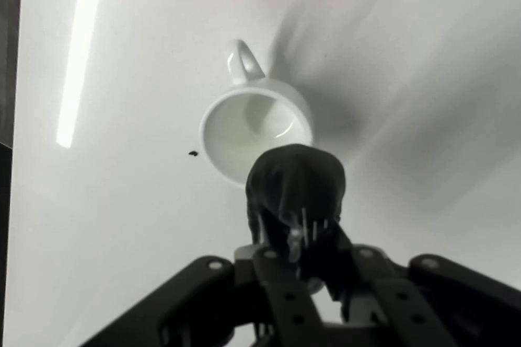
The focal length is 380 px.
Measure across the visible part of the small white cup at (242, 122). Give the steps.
Real size ~ 5.8 cm
Endpoints: (208, 160), (281, 81)
Apparent size = sqrt((281 - 208)**2 + (160 - 81)**2) = 108 px
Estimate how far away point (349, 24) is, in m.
0.200
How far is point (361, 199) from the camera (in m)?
0.259
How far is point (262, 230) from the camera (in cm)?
15.3
